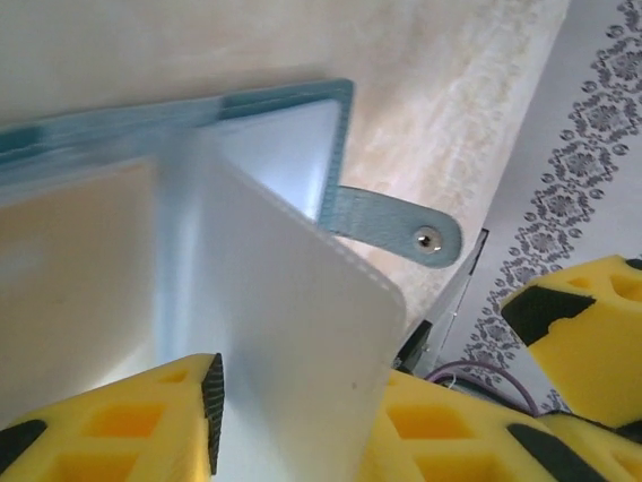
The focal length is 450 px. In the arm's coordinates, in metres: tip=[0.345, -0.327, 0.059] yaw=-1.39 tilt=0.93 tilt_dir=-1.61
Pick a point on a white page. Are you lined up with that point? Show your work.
White page: at (293, 313)
Spot straight below the gripper: (193, 320)
Error right in the picture ≈ -0.005 m, ignoring height (the point only appears right of the landing spot because of the viewpoint)
Error up in the picture ≈ 0.028 m
Picture right, in the arm's axes = (cos(yaw), sin(yaw)) = (cos(-1.39), sin(-1.39)) = (0.180, -0.984)
Picture up, in the arm's axes = (-sin(yaw), cos(yaw)) = (0.984, 0.180)
Move = error right * picture right + error up * picture up = -0.005 * (0.180, -0.984) + 0.028 * (0.984, 0.180) = (0.027, 0.010) m
New position = tip + move = (0.345, -0.327) + (0.027, 0.010) = (0.372, -0.317) m
Distance to move = sqrt(0.027^2 + 0.010^2) = 0.029 m
Lined up (within 0.02 m)? 0.029 >= 0.02, so no
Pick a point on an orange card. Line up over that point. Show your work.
Orange card: at (32, 280)
Spot straight below the gripper: (193, 320)
Error right in the picture ≈ -0.024 m
Error up in the picture ≈ 0.023 m
Picture right, in the arm's axes = (cos(yaw), sin(yaw)) = (cos(-1.39), sin(-1.39)) = (0.180, -0.984)
Picture up, in the arm's axes = (-sin(yaw), cos(yaw)) = (0.984, 0.180)
Move = error right * picture right + error up * picture up = -0.024 * (0.180, -0.984) + 0.023 * (0.984, 0.180) = (0.018, 0.028) m
New position = tip + move = (0.345, -0.327) + (0.018, 0.028) = (0.363, -0.299) m
Distance to move = sqrt(0.018^2 + 0.028^2) = 0.033 m
Lined up already (within 0.02 m)? 0.033 >= 0.02, so no
